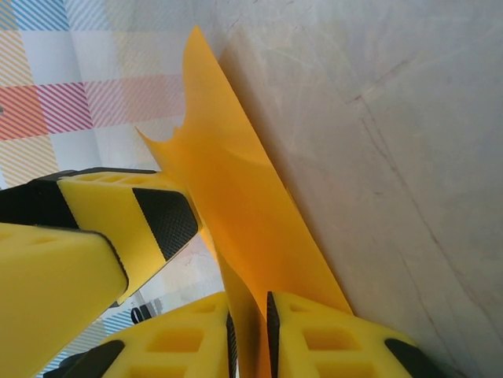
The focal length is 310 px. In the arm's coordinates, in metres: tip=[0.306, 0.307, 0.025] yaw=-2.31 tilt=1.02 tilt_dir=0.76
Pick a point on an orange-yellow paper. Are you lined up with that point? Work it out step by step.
Orange-yellow paper: at (250, 216)
Going straight down, the gripper lands at: (252, 306)
Gap right in the picture ≈ -0.013 m
Gap up in the picture ≈ 0.023 m
Picture right, in the arm's axes = (cos(yaw), sin(yaw)) = (cos(-2.31), sin(-2.31)) = (-0.674, -0.739)
Picture up, in the arm's axes = (-sin(yaw), cos(yaw)) = (0.739, -0.674)
Move = gap right * picture right + gap up * picture up = -0.013 * (-0.674, -0.739) + 0.023 * (0.739, -0.674) = (0.026, -0.006) m
Goal = tip + move = (0.306, 0.307) + (0.026, -0.006) = (0.332, 0.301) m
Distance to move = sqrt(0.026^2 + (-0.006)^2) = 0.027 m
Lined up (within 0.02 m)? 0.027 >= 0.02, so no
